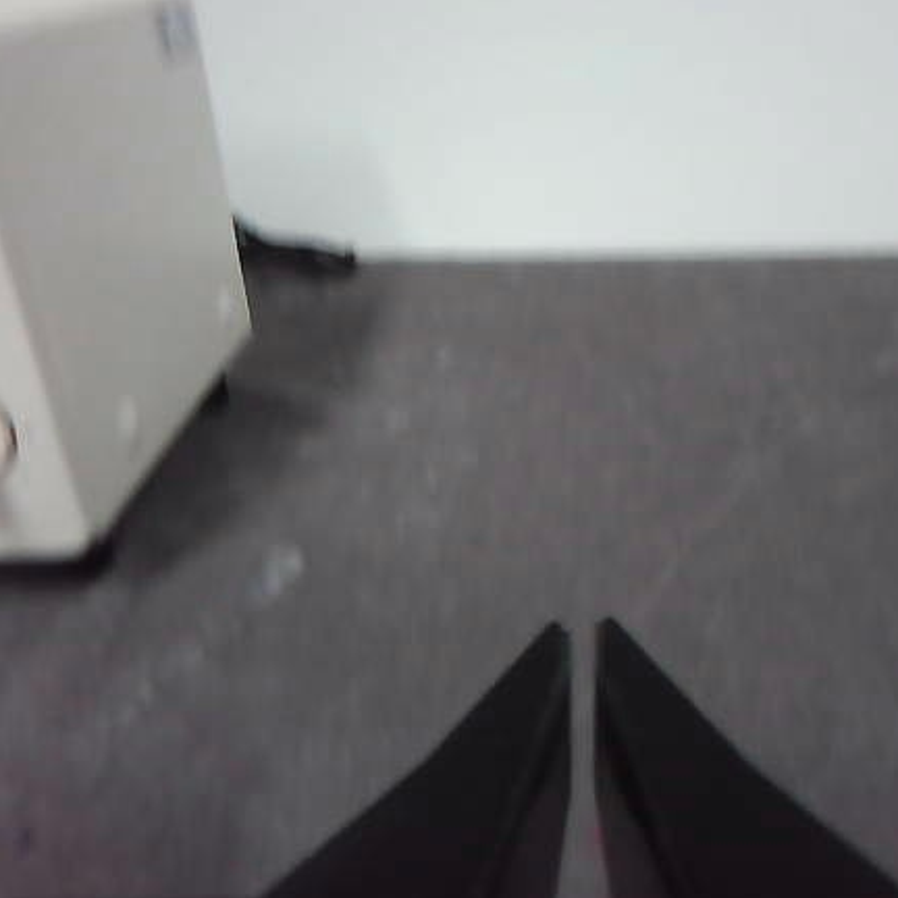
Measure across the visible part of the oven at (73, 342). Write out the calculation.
Physical size ≈ 18.7 cm
Edge pixels: (68, 2), (77, 559)
Size in pixels = sqrt((77 - 68)^2 + (559 - 2)^2) = 557 px
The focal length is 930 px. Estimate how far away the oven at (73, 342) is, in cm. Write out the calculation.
Depth = focal length * physical size / size in pixels = 930 * 18.7 / 557 = 31.2 cm
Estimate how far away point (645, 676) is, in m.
0.104
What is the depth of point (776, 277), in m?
0.684
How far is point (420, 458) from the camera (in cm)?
44.4
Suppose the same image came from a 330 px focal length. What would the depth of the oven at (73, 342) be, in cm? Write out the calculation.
Depth = focal length * physical size / size in pixels = 330 * 18.7 / 557 = 11.1 cm
